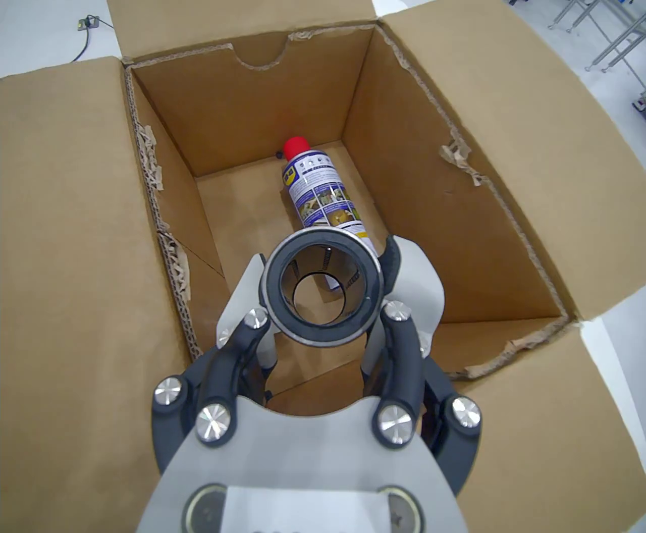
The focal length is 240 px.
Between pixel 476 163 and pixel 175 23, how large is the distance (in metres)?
0.265

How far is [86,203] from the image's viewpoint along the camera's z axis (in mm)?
134

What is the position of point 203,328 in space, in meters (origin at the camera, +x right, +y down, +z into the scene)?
(-0.064, 0.040, 0.145)

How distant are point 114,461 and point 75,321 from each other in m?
0.069

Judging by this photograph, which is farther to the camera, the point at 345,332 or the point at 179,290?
the point at 179,290

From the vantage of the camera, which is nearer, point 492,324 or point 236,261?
point 492,324

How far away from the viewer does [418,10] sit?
0.677 ft

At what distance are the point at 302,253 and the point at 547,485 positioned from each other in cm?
19.2

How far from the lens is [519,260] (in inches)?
6.60

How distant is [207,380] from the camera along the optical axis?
0.069 m

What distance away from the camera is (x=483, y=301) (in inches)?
8.18

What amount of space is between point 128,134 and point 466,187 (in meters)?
0.251

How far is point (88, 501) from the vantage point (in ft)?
0.317

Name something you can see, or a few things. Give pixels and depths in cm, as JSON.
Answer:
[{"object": "spray can", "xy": [323, 202], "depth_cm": 25.4}, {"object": "dark hollow cylinder", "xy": [321, 294], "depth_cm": 29.3}]

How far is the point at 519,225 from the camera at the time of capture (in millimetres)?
166

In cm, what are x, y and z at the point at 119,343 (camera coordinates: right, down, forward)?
(-9.4, 4.0, 11.8)

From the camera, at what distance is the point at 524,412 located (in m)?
0.129
